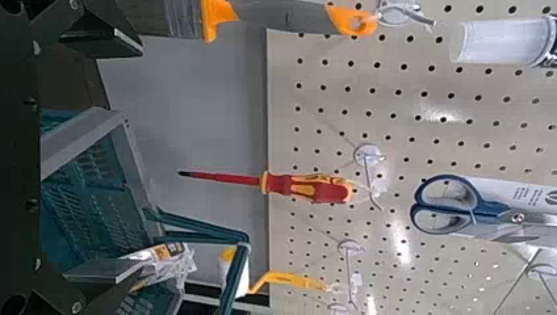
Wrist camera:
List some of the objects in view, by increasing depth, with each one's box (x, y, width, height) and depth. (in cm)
1. orange and gray putty knife: [120, 0, 257, 43], 24.3 cm
2. blue-handled scissors: [410, 175, 147, 60], 28.9 cm
3. red screwdriver: [179, 171, 173, 32], 30.4 cm
4. teal plastic basket: [41, 110, 134, 205], 34.2 cm
5. clear plastic package: [120, 243, 77, 48], 36.3 cm
6. white metal pegboard hook: [353, 143, 33, 68], 37.3 cm
7. white cylindrical container: [218, 247, 32, 51], 40.0 cm
8. yellow-handled paint roller: [219, 247, 112, 51], 41.8 cm

